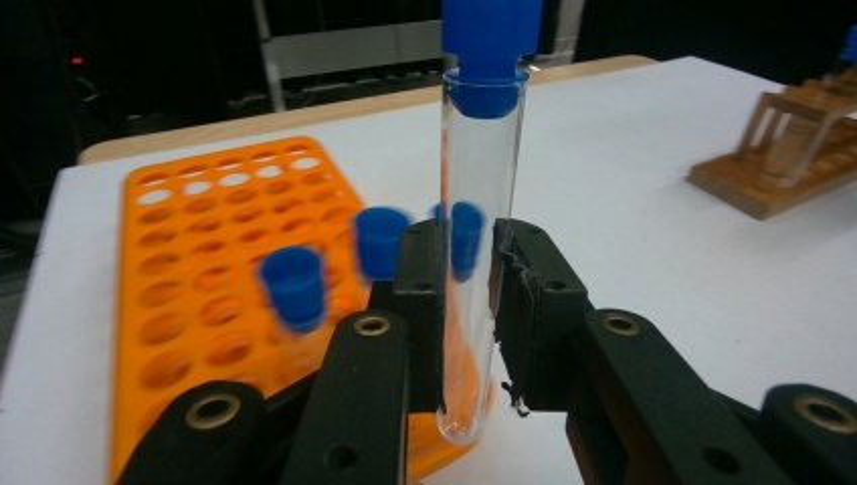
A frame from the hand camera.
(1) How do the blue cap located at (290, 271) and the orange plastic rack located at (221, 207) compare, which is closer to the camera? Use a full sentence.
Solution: Of the two, the blue cap located at (290, 271) and the orange plastic rack located at (221, 207), the one nearest the camera is the blue cap.
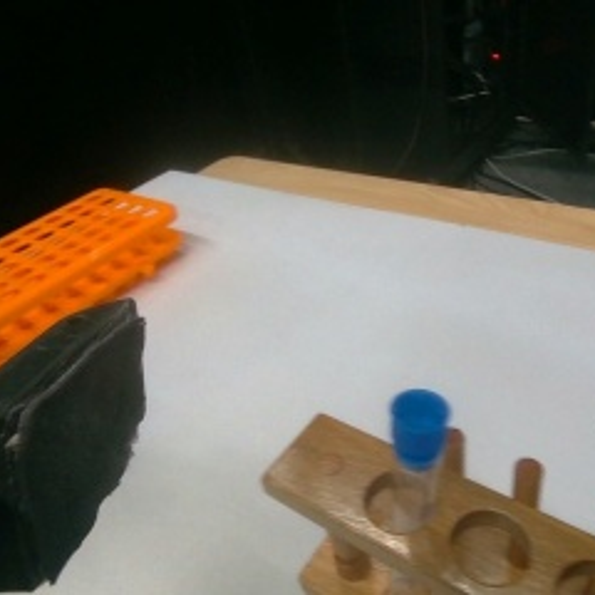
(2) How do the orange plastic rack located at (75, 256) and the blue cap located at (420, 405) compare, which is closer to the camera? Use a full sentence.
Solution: Of the two, the orange plastic rack located at (75, 256) and the blue cap located at (420, 405), the one nearest the camera is the blue cap.
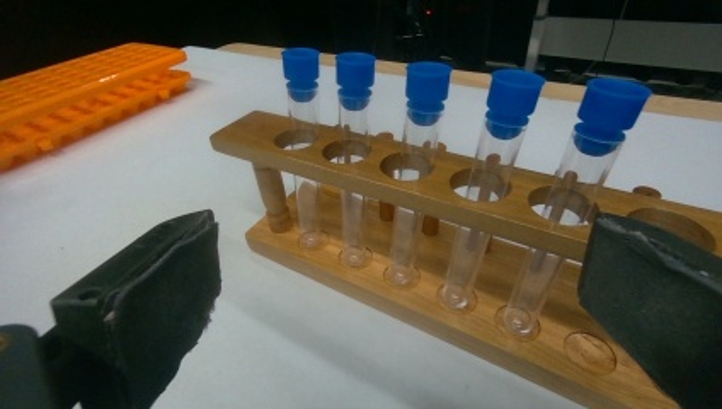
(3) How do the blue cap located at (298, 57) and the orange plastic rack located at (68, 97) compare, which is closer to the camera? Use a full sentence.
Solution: Of the two, the blue cap located at (298, 57) and the orange plastic rack located at (68, 97), the one nearest the camera is the blue cap.
